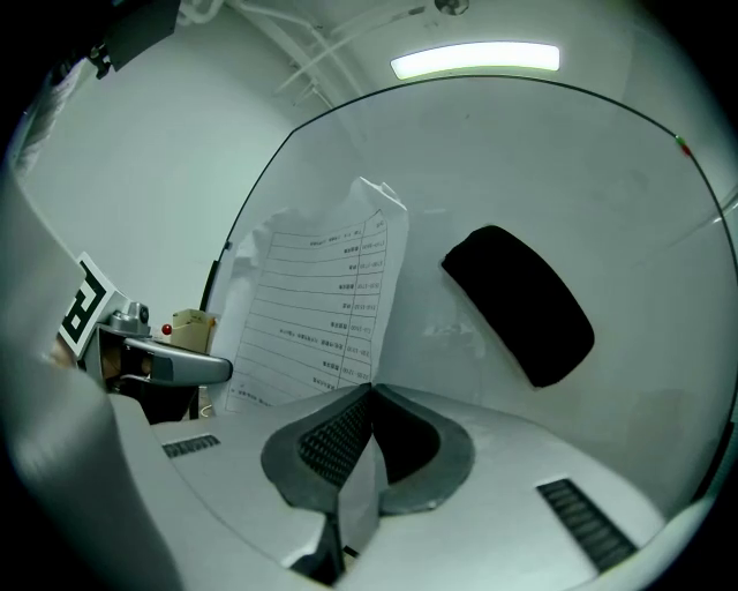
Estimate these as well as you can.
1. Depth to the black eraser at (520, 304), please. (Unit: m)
0.101 m
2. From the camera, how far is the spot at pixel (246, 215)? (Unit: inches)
17.3 in
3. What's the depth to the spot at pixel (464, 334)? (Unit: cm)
11.8 cm
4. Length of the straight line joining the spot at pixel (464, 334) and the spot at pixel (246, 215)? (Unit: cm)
61.7 cm
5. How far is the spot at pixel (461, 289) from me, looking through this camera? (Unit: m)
0.126 m
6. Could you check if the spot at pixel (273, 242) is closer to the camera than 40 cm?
yes
